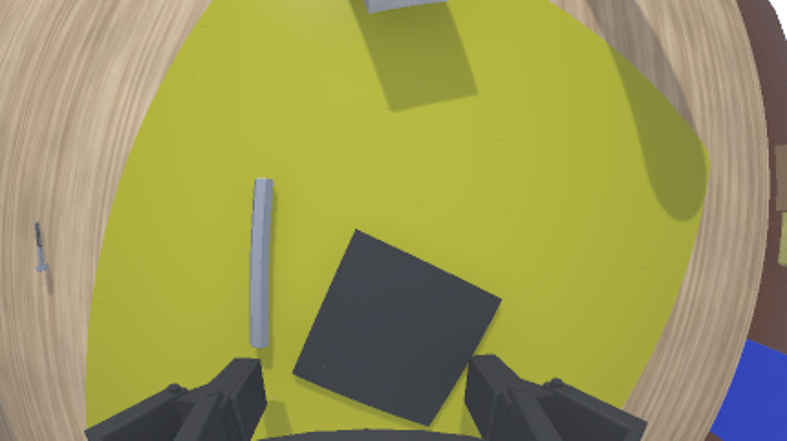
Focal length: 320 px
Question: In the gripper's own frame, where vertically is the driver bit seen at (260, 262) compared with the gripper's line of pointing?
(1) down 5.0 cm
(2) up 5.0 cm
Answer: (2)

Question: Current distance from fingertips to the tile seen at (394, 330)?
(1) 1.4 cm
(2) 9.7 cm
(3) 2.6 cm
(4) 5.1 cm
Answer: (3)

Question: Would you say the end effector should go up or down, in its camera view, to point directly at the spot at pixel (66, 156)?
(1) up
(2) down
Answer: (1)

